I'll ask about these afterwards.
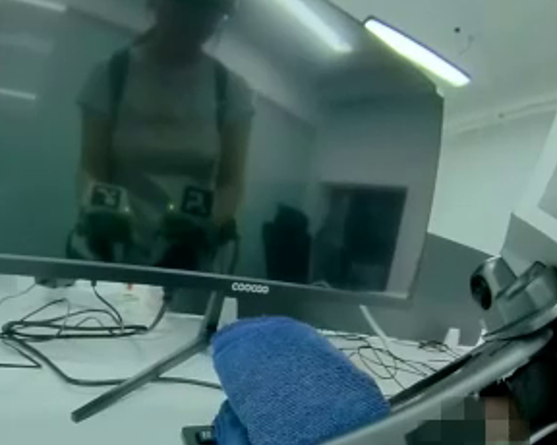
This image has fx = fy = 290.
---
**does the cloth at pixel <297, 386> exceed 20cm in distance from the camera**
No

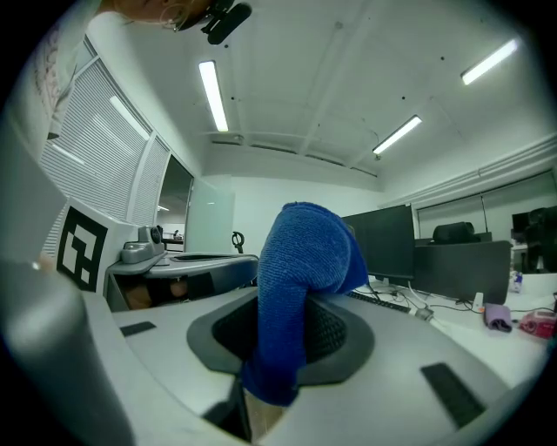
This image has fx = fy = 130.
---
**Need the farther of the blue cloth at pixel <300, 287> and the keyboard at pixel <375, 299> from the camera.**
keyboard

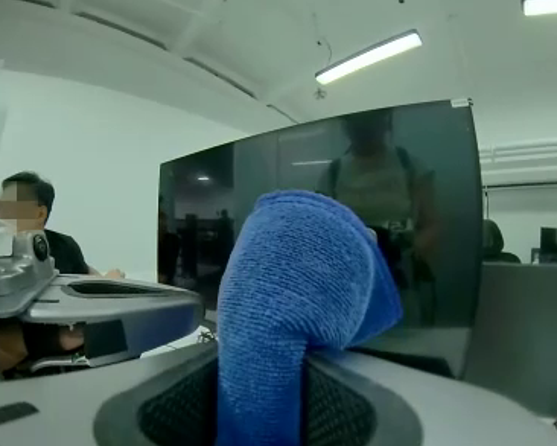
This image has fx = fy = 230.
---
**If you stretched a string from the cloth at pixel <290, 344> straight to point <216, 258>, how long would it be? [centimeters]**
36.0

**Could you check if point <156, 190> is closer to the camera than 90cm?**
No

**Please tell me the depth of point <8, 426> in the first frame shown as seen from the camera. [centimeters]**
11.0

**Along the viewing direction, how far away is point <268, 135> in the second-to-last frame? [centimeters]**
288.9

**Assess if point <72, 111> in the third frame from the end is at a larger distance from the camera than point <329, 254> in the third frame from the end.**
No

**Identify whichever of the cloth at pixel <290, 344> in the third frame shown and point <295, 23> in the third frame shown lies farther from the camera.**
point <295, 23> in the third frame shown

